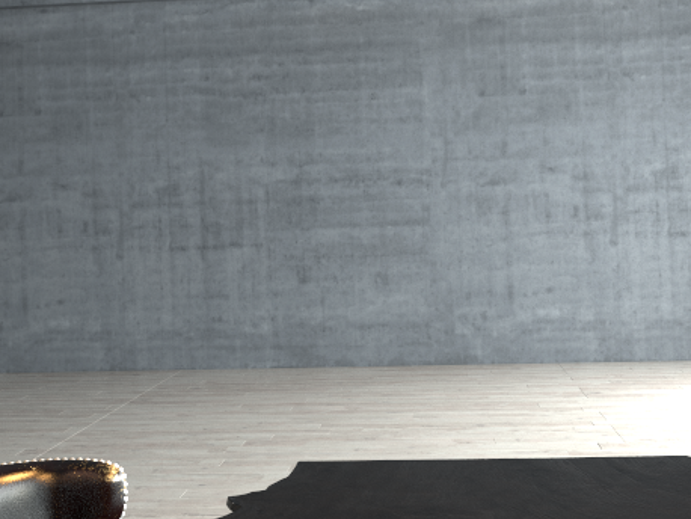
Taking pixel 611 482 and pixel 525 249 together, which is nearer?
pixel 611 482

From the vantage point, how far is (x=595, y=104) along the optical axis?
13.4m

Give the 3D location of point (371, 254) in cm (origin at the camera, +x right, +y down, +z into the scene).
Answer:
(26, -6, 1360)

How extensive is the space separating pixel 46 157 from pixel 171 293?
194 cm

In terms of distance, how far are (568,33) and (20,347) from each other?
6467 mm

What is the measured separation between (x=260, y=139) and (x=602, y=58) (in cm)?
353

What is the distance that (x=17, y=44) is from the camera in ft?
45.2

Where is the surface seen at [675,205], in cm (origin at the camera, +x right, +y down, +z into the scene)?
(324, -54, 1338)

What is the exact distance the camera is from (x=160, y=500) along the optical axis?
7.29 metres

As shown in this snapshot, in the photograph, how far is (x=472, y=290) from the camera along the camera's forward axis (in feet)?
44.4

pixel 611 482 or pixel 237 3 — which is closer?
pixel 611 482

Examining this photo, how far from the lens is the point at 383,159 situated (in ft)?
44.5

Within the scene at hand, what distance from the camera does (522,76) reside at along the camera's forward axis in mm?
13439

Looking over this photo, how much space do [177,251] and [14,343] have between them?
1979 millimetres

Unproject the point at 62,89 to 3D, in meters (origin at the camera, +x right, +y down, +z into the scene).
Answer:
(-2.95, -1.77, 13.76)

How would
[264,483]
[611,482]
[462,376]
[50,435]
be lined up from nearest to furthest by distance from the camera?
[611,482] → [264,483] → [50,435] → [462,376]

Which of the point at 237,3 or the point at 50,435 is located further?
the point at 237,3

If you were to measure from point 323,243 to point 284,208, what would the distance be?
0.53m

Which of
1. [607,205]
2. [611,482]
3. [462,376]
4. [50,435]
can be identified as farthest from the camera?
[607,205]

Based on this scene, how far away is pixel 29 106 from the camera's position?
1378 centimetres

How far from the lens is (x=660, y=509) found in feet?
8.46

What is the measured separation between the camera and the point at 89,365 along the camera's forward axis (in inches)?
544

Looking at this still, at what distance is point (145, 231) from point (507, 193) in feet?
12.2
